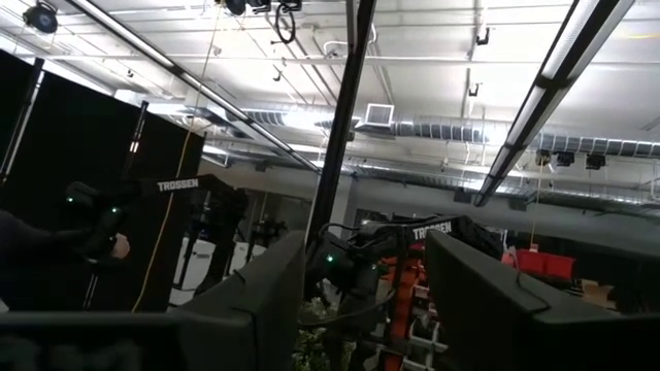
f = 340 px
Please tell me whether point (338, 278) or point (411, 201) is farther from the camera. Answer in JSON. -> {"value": "point (411, 201)"}
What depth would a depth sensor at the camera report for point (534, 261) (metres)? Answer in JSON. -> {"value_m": 2.13}
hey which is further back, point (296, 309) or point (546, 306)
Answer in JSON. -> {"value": "point (296, 309)"}
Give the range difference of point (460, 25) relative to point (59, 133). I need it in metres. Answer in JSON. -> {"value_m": 0.96}
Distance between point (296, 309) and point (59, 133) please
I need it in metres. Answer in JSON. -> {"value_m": 2.40}
